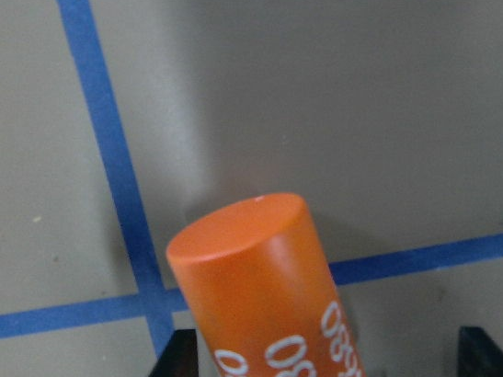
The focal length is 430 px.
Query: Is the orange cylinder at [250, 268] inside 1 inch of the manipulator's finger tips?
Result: No
